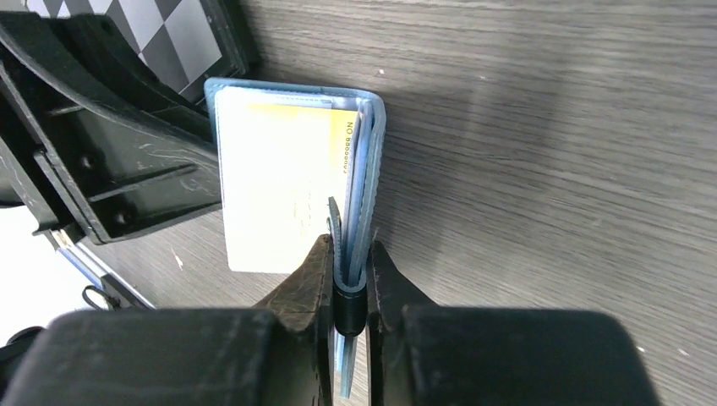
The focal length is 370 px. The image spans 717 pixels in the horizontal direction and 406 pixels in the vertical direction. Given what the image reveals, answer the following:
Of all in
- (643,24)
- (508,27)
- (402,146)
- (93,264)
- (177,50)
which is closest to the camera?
(643,24)

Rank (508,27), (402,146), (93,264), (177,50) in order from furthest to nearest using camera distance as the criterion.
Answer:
(93,264)
(177,50)
(402,146)
(508,27)

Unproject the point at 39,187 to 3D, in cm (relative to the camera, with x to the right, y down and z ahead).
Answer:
(-13.9, -0.7, 15.7)

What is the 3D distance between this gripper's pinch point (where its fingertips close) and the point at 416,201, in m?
0.04

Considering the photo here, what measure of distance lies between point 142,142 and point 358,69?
101 millimetres

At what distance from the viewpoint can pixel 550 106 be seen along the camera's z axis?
12.6cm

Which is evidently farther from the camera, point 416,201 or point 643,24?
point 416,201

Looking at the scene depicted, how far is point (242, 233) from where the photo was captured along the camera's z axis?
0.581 feet

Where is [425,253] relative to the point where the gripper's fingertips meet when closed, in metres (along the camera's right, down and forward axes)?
(0.035, 0.007, 0.027)

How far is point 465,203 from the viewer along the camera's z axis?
157 mm

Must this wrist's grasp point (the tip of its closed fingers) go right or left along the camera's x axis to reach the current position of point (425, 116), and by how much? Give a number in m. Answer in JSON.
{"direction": "right", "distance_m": 0.030}

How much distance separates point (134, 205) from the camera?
17.8 centimetres

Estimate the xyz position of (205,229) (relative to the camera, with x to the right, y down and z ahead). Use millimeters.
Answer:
(-126, 21, 296)

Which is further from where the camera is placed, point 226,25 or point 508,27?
point 226,25

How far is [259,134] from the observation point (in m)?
0.16

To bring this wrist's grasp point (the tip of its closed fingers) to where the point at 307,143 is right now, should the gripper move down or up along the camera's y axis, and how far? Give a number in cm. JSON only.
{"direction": "up", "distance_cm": 4.3}

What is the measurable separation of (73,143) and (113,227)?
41 millimetres

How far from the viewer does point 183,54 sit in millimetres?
202

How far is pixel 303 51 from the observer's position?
7.04 inches

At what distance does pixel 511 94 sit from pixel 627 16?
0.126ft

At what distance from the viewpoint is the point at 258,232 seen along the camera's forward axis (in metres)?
0.18

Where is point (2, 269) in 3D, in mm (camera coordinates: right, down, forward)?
(-562, 102, 569)

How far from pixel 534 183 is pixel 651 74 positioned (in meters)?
0.05

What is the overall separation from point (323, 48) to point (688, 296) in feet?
0.56

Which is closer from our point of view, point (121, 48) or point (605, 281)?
point (605, 281)

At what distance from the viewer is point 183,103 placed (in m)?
0.19

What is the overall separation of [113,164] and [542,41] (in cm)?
18.1
